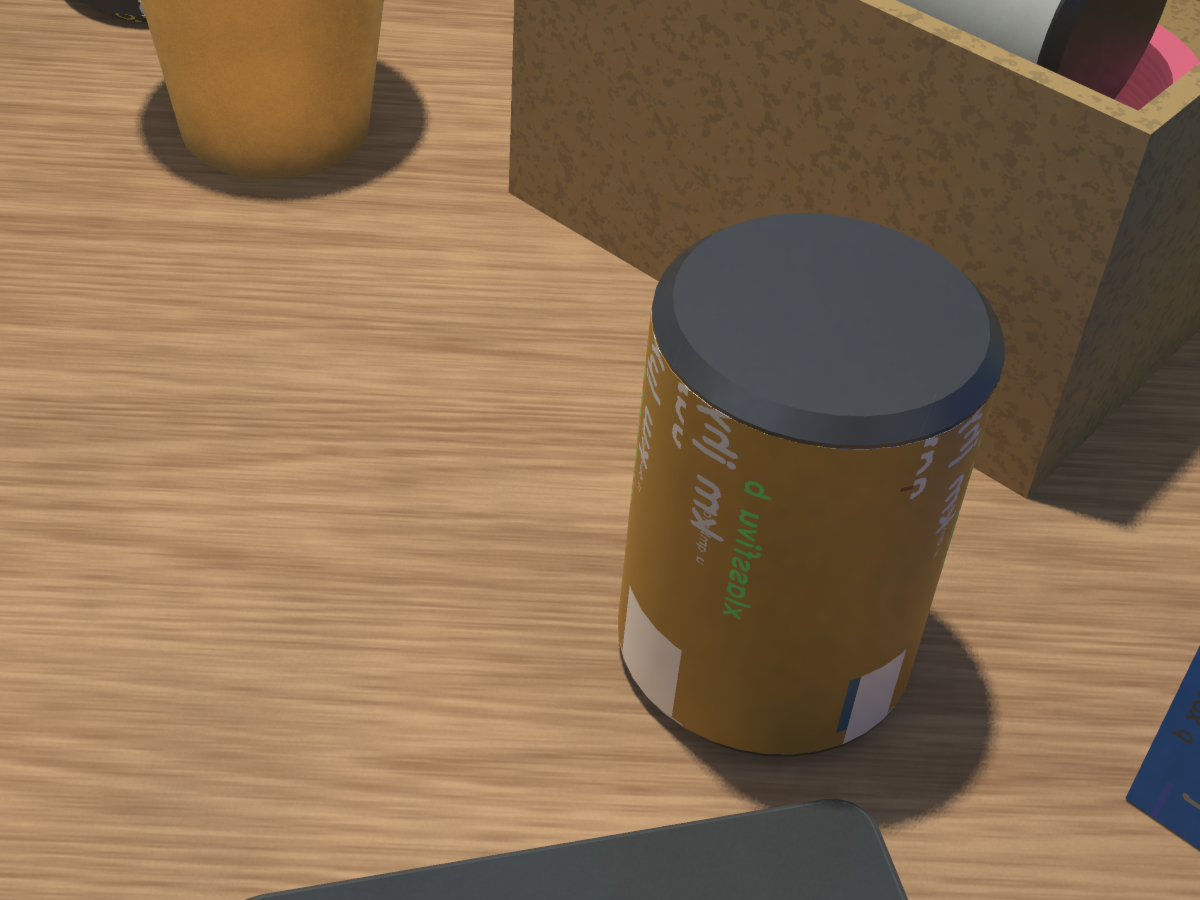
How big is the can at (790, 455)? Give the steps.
Real size ≈ 12.6 cm
Edges: (704, 739), (862, 220)
Size in pixels = √((862 - 704)² + (739 - 220)²) = 543 px
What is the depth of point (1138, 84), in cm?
56.3
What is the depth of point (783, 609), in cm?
35.9
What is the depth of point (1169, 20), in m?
0.663
